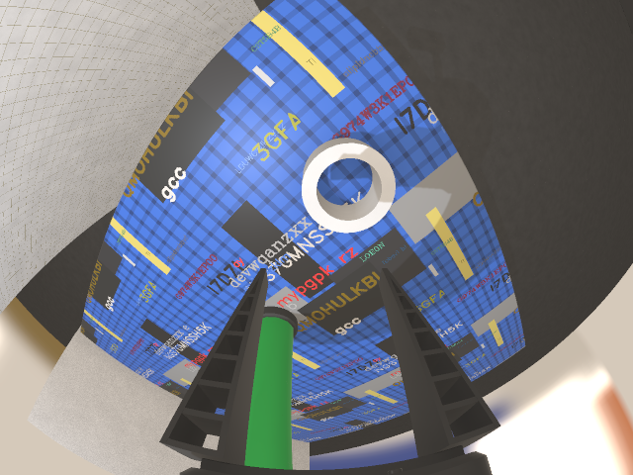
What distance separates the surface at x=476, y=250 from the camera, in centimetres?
Approx. 38.5 cm
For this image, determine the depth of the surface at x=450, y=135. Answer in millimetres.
Approx. 1016 mm
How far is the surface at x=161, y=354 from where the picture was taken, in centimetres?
Approx. 53.6 cm
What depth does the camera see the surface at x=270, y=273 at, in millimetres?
Approx. 395 mm
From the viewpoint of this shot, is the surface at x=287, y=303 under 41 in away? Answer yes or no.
Yes
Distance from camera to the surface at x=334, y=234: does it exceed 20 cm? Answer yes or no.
Yes
